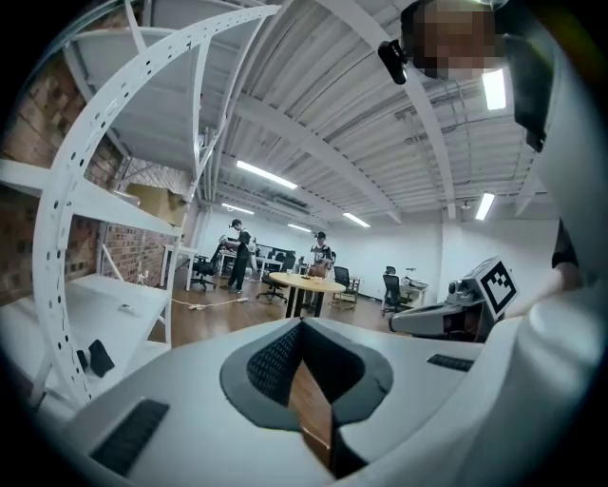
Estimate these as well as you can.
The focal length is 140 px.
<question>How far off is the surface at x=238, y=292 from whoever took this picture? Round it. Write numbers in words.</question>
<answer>ten feet</answer>
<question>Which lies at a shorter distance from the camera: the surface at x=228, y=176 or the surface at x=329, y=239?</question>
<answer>the surface at x=228, y=176</answer>
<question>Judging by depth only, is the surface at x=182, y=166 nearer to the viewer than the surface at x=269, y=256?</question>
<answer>yep</answer>
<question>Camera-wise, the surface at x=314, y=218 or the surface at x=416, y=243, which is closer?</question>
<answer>the surface at x=416, y=243</answer>
